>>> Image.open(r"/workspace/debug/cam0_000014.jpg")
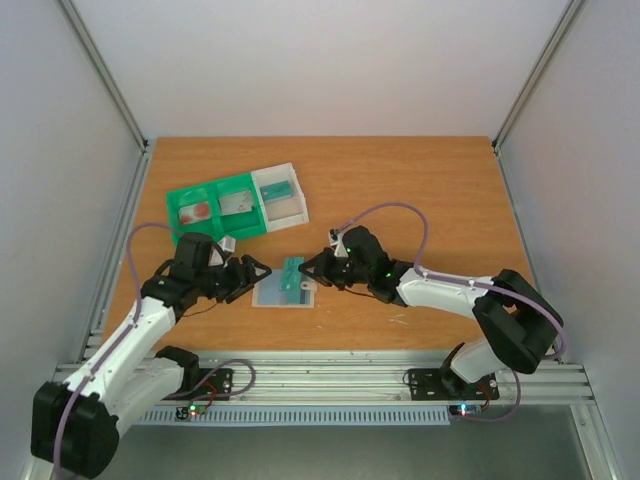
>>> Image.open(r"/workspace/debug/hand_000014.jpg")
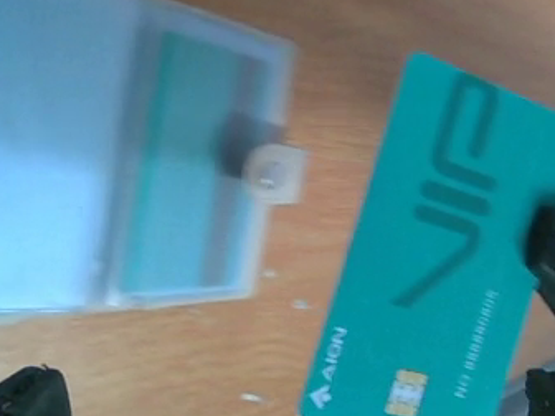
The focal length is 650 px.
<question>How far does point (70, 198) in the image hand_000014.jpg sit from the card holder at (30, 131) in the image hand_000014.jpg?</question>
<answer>23 mm</answer>
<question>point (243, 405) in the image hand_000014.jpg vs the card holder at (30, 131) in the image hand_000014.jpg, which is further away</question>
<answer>point (243, 405) in the image hand_000014.jpg</answer>
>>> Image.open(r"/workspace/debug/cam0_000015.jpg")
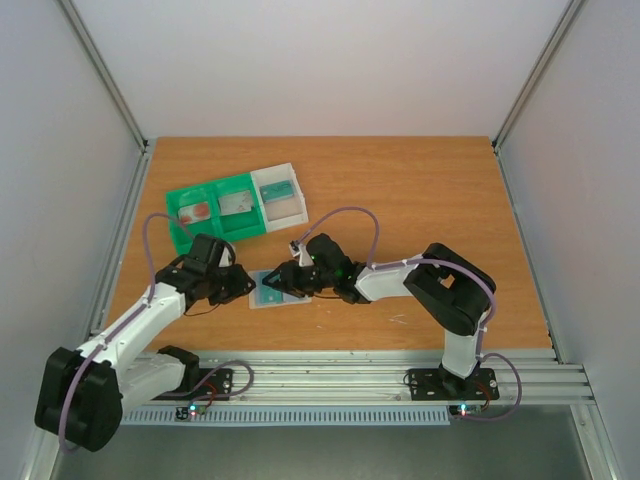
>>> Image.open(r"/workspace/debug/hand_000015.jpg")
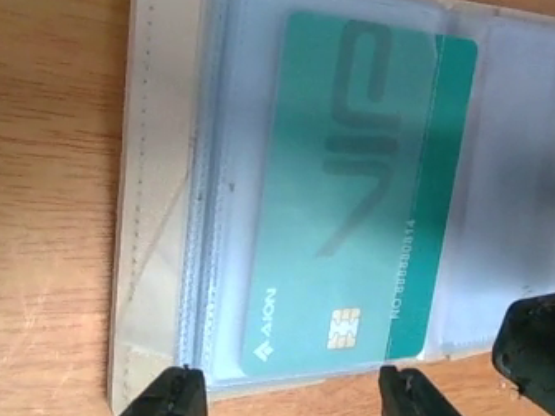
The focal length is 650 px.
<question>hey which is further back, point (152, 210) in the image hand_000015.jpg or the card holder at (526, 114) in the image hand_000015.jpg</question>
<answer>the card holder at (526, 114) in the image hand_000015.jpg</answer>
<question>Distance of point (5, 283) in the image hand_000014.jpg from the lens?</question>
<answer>179 mm</answer>
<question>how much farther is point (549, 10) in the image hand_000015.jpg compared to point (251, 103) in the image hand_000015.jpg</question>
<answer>47 mm</answer>
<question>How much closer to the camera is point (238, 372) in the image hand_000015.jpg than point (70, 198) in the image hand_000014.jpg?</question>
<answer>31 mm</answer>
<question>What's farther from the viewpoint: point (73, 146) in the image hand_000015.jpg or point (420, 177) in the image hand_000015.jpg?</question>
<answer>point (420, 177) in the image hand_000015.jpg</answer>
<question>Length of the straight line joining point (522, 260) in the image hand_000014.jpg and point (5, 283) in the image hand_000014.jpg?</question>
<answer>136 mm</answer>
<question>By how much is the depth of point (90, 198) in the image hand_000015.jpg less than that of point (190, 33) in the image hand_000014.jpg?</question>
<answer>71 mm</answer>
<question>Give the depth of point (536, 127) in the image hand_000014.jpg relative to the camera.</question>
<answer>153 mm</answer>
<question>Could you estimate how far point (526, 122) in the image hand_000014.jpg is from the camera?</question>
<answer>152 mm</answer>
